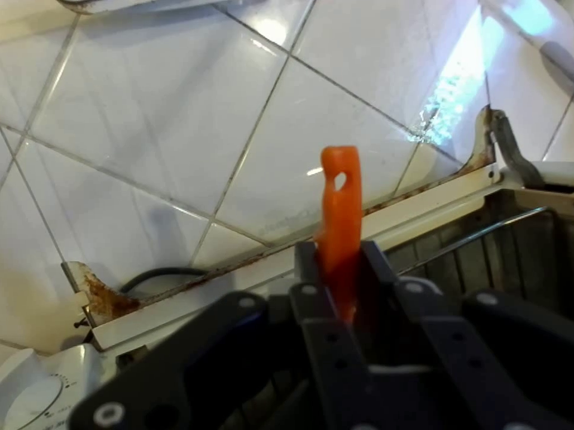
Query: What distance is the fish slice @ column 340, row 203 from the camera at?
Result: ~16.0 cm
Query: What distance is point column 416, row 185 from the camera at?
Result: ~31.7 cm
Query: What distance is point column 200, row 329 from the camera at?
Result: ~10.7 cm
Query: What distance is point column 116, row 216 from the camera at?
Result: ~24.4 cm
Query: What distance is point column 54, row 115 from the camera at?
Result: ~22.5 cm
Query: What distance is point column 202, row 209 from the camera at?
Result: ~26.2 cm
